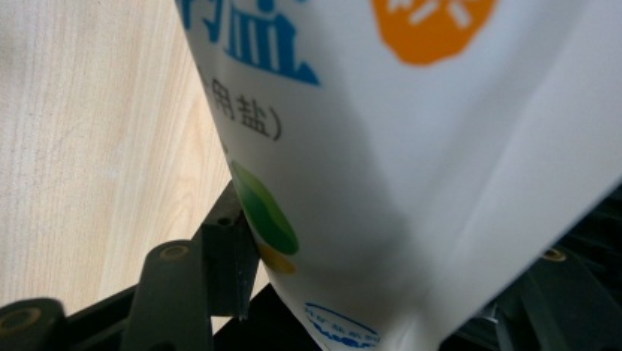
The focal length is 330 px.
### Tell me the distance from the viewpoint to the spot at (x=376, y=268). I need it in centimetres.
6.7

### What is the distance between the spot at (x=96, y=163) and the spot at (x=103, y=126), measured point to point? I need it in centimetres.
2.1

### Looking at this photo, what's the depth of the spot at (x=103, y=126)? I need it in centimetres.
16.9

### How far back from the lens is the spot at (x=96, y=163)? I need it in centimetres.
17.3

### Judging from the image, how far is the spot at (x=168, y=281) from the spot at (x=344, y=326)? I need it in centimetres.
4.6

### Given 30 centimeters, is the spot at (x=42, y=289) nearer the camera than that? (Y/N)
Y.

### Which has the larger depth value, the spot at (x=344, y=326) or the spot at (x=168, y=281)?
spot at (x=344, y=326)

